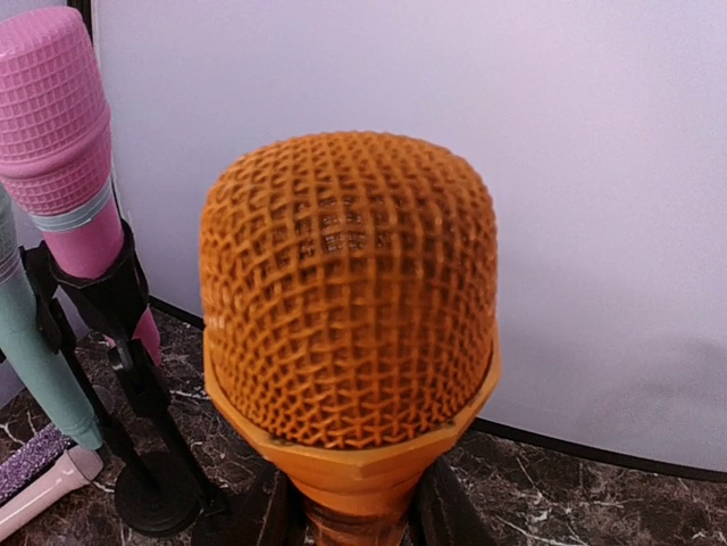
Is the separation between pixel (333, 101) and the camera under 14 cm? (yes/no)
no
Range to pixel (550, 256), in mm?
349 mm.
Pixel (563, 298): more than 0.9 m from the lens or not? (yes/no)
no
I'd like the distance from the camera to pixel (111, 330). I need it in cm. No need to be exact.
Approximately 15 cm.
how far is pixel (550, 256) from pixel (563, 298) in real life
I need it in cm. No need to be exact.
roughly 5 cm
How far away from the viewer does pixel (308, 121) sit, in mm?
I'd say 384 mm.
